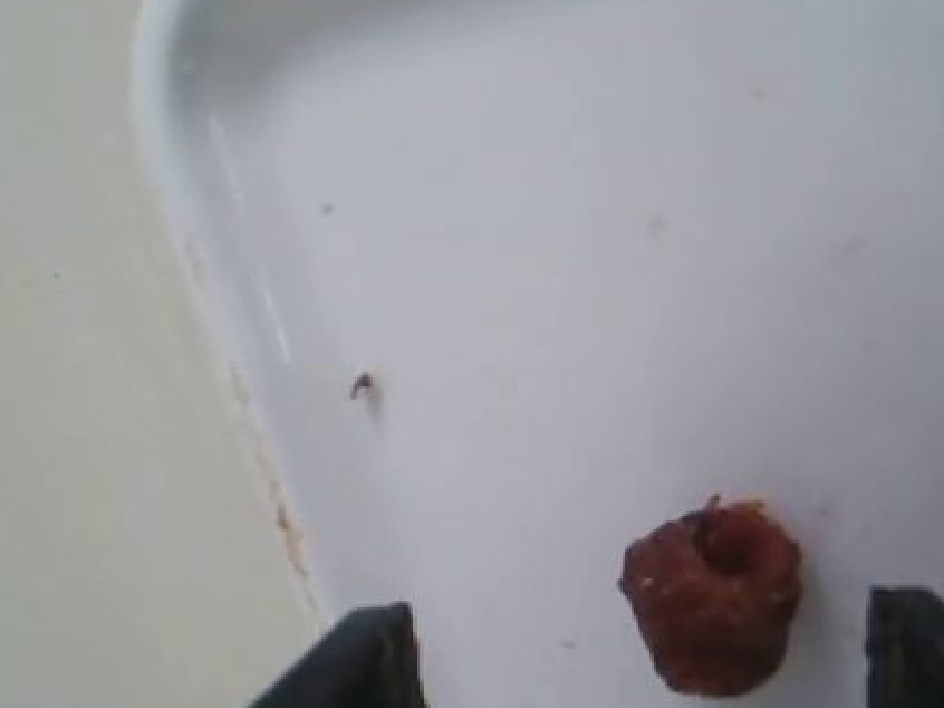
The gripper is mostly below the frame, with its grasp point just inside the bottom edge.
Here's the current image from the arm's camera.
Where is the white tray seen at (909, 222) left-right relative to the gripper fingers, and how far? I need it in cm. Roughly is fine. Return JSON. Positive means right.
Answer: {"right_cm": 3}
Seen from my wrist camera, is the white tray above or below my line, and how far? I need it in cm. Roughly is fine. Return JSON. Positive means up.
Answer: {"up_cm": 4}
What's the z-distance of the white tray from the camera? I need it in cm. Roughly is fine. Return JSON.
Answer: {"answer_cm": 13}
